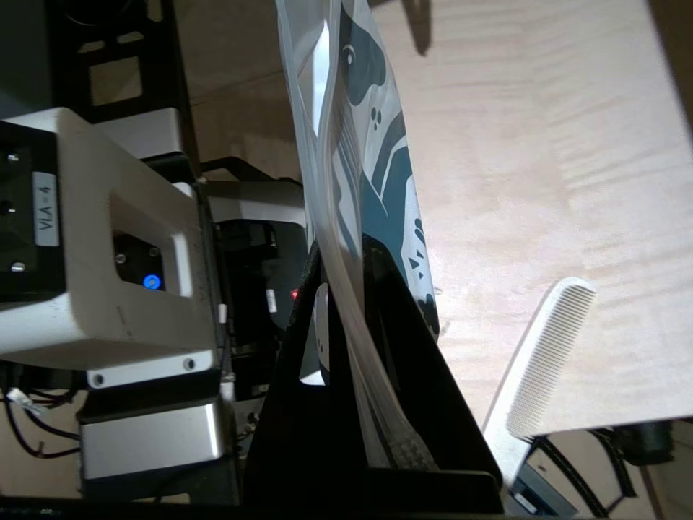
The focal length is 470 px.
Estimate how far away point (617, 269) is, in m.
0.277
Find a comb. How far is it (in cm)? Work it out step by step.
Location: (545, 347)
Edge pixels: (508, 367), (554, 387)
Apparent size = √((554 − 508)² + (387 − 367)²) = 50 px
Physical size ≈ 2.9 cm
Depth = focal length × physical size ÷ apparent size = 470 × 2.9 ÷ 50 = 27.3 cm
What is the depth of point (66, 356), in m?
0.311
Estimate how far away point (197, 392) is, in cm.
45.7
